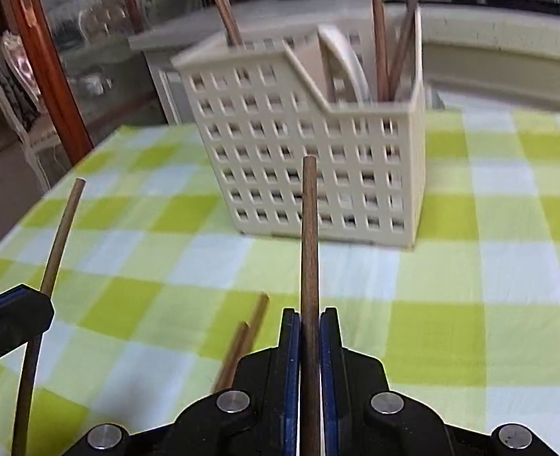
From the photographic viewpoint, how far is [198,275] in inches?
12.02

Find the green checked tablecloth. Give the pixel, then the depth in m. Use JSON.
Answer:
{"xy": [539, 316], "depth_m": 0.203}

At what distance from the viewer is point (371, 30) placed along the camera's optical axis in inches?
10.12

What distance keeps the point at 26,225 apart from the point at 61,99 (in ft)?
2.469

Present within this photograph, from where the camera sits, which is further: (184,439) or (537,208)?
(537,208)

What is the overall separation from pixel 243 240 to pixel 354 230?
94 millimetres

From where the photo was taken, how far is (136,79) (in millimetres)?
1252

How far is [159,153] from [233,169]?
0.256m

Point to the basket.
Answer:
(326, 167)

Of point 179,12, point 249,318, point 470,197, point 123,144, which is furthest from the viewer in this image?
point 179,12

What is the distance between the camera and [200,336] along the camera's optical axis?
0.257m

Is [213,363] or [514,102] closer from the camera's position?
[213,363]

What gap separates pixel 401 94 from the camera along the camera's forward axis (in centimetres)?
24.6

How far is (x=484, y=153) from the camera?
0.348m

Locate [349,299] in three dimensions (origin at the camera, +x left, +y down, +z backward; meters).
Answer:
(-0.043, 0.045, -0.253)

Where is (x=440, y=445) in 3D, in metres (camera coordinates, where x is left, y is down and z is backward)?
(-0.029, 0.041, -0.065)

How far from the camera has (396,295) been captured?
247 mm

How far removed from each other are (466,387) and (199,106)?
23.3 centimetres

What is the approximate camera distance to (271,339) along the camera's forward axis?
0.242 metres
